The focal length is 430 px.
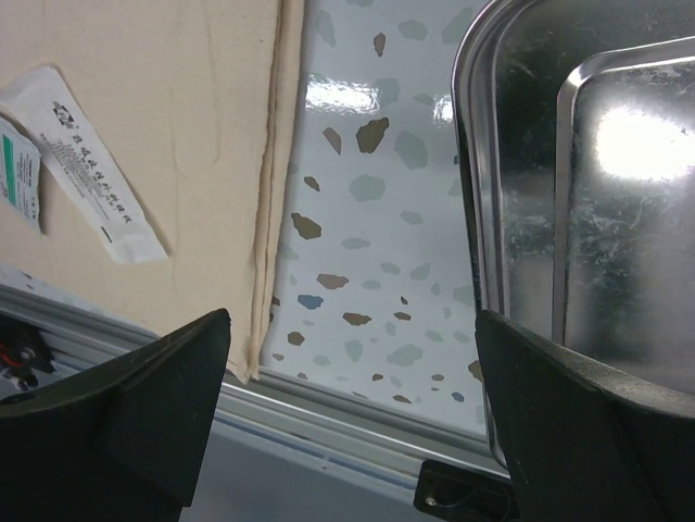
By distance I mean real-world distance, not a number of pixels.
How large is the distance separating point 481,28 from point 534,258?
10.4 cm

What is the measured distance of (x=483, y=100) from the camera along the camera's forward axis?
173mm

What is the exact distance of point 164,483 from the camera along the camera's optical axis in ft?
0.325

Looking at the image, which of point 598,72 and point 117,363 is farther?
point 598,72

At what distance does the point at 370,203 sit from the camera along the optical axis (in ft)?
0.722

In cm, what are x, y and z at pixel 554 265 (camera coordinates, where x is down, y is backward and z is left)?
(-0.1, -20.3, -9.5)

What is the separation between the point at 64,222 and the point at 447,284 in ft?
0.918

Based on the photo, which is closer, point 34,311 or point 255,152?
point 255,152

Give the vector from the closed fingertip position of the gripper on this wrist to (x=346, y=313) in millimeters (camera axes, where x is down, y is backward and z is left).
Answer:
(11, -124, 4)

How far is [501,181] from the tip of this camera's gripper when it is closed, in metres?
0.095

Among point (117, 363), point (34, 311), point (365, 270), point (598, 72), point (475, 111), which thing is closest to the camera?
point (117, 363)

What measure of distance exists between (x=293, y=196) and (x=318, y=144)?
0.035 meters

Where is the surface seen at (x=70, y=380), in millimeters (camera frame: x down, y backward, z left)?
(23, -86, 59)

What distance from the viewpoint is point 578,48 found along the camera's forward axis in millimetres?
150

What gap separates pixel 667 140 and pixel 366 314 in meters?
0.173

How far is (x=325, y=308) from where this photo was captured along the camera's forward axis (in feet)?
0.909

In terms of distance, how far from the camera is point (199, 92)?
0.689 ft

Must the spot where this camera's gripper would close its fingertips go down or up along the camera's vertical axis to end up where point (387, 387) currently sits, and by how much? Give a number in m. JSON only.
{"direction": "down", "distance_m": 0.067}

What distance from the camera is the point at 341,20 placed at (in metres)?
0.174

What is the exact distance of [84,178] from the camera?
0.892 feet

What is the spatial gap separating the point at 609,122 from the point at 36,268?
0.429 meters

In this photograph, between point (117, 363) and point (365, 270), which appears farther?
point (365, 270)

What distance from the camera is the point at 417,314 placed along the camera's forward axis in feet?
0.832

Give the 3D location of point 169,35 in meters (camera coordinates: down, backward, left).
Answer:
(-0.108, -0.197, 0.087)

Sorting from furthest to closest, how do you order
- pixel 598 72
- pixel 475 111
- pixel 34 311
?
pixel 34 311 → pixel 475 111 → pixel 598 72

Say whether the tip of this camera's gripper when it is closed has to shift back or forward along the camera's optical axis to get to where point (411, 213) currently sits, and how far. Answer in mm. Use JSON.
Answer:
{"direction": "forward", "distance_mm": 66}

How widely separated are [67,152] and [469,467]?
1.156ft
